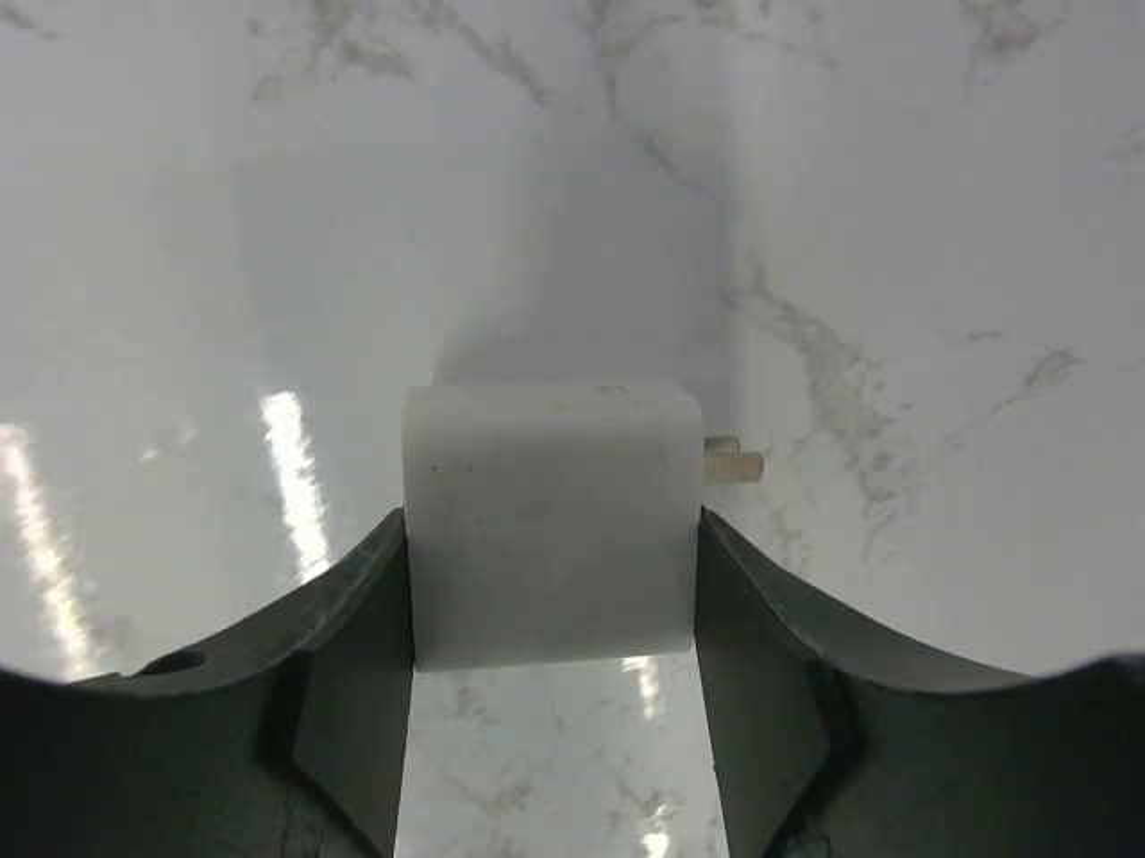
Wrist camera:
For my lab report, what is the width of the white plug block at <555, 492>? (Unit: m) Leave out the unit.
0.054
